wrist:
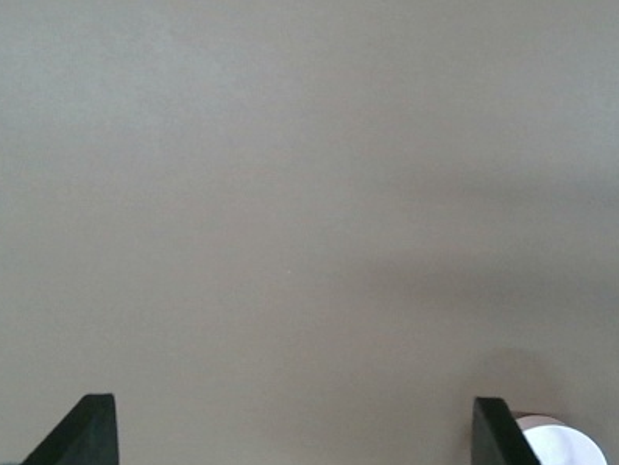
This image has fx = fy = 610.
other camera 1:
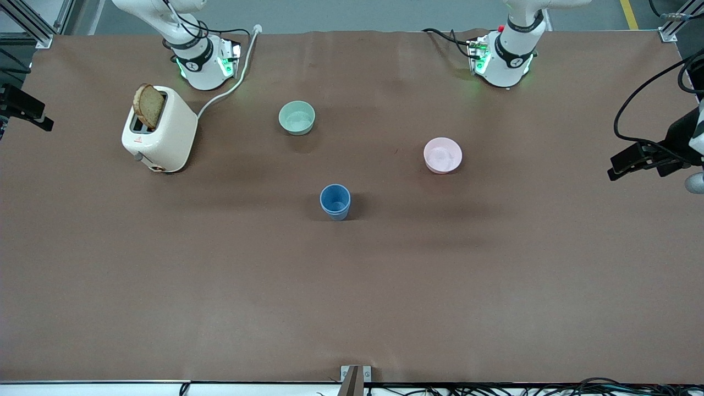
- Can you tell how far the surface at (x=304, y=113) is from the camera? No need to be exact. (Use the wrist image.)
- 58 centimetres.
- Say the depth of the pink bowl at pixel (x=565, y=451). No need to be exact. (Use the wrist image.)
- 58 centimetres.
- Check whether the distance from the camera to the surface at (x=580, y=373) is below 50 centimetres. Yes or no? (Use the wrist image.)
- No.
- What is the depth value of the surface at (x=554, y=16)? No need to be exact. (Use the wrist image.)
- 55 centimetres.
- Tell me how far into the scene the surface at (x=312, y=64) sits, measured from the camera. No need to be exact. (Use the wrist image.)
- 57 centimetres.
